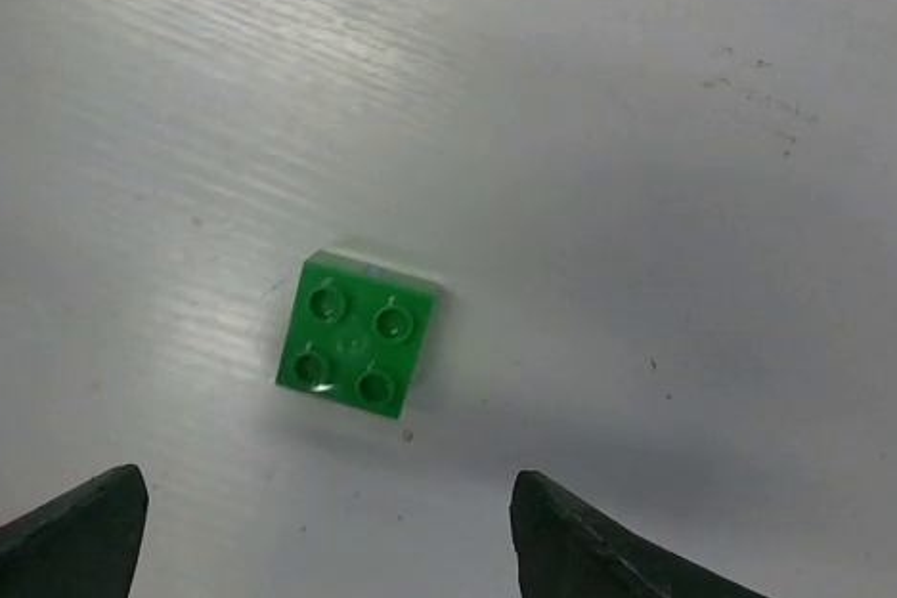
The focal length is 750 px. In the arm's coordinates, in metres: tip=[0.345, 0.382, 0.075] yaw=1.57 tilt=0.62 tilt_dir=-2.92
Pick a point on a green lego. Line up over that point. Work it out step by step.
Green lego: at (360, 337)
Spot straight below the gripper: (365, 413)
Offset right in the picture ≈ 0.001 m
Offset up in the picture ≈ 0.023 m
Picture right, in the arm's axes = (cos(yaw), sin(yaw)) = (cos(1.57), sin(1.57)) = (0.001, 1.000)
Picture up, in the arm's axes = (-sin(yaw), cos(yaw)) = (-1.000, 0.001)
Move = offset right × picture right + offset up × picture up = 0.001 × (0.001, 1.000) + 0.023 × (-1.000, 0.001) = (-0.023, 0.001) m
Target = tip + move = (0.345, 0.382) + (-0.023, 0.001) = (0.322, 0.383) m
Distance to move = √((-0.023)² + 0.001²) = 0.023 m
Already lined up (within 0.02 m)? 0.023 ≥ 0.02, so no
